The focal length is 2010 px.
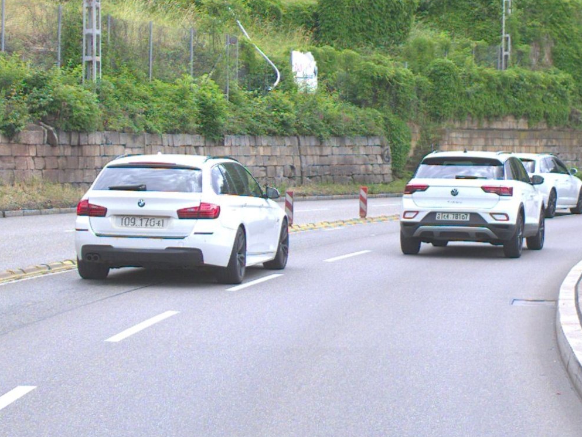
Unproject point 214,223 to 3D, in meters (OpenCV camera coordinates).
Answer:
(-0.83, 0.05, 21.60)

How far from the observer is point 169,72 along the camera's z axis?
51437 millimetres

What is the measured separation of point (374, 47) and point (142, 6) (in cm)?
1086

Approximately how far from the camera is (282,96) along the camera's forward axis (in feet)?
186

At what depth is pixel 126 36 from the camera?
162 feet

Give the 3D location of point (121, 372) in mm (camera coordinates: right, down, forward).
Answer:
(-1175, 1065, 13951)

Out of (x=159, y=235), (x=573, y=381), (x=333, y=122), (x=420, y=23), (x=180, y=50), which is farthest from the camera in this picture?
(x=420, y=23)

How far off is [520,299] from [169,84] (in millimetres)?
28916

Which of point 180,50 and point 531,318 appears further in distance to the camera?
point 180,50

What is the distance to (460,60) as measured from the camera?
67062 millimetres

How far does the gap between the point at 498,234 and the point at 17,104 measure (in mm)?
15996

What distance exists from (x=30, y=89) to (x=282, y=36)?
22.4 m

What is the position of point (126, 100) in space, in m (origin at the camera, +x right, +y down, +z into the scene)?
(-3.88, -2.79, 47.50)

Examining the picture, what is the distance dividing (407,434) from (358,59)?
5173 cm

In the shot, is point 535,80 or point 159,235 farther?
point 535,80

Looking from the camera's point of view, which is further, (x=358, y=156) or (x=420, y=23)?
(x=420, y=23)

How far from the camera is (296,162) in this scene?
55.7m

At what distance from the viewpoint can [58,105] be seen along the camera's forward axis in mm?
43932

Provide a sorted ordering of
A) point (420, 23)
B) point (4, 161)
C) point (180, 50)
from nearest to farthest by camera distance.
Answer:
point (4, 161) < point (180, 50) < point (420, 23)

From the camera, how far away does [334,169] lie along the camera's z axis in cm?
5804

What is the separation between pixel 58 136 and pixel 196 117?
716 centimetres

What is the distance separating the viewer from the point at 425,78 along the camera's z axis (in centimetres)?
6475

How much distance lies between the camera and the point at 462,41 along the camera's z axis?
6972 cm
